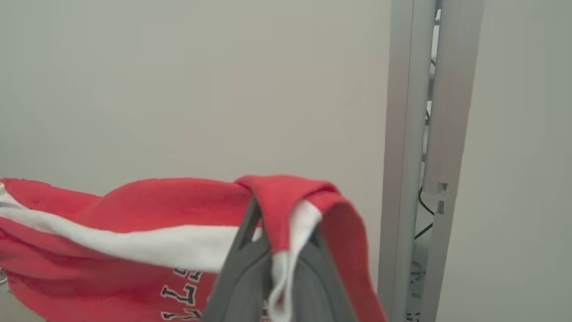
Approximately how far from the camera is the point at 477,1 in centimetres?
29.6

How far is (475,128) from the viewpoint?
32.9 cm

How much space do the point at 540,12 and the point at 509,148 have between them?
0.368ft

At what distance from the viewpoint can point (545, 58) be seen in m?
0.274

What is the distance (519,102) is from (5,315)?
2.045 feet

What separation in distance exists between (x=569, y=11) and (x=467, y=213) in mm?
191

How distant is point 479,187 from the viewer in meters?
0.333

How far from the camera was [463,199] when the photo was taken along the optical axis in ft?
1.152

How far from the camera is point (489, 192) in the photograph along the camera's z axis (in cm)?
32.6

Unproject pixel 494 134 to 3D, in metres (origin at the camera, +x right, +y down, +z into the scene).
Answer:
(0.189, -0.024, 0.315)

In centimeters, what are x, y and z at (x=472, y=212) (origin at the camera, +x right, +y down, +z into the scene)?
(18.5, 5.1, 34.3)

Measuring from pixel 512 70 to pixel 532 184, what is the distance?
0.101 m

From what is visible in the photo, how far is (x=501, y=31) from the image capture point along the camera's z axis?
28.9 centimetres

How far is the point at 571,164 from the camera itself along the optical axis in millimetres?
282

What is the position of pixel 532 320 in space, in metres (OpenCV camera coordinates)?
(0.241, 0.157, 0.333)

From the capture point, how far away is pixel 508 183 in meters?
0.314
